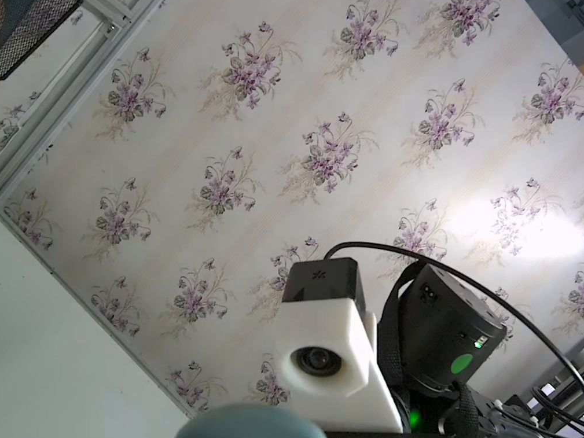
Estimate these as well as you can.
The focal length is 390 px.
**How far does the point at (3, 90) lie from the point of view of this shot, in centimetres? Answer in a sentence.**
The point at (3, 90) appears at a camera distance of 65.8 centimetres.

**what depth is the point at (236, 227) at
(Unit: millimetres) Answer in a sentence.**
From the viewpoint of this photo, the point at (236, 227) is 776 millimetres away.

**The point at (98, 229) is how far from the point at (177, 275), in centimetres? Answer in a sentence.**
The vector from the point at (177, 275) to the point at (98, 229) has a length of 17.9 centimetres.

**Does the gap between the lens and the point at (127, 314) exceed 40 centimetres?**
Yes.

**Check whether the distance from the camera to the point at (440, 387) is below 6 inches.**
No.

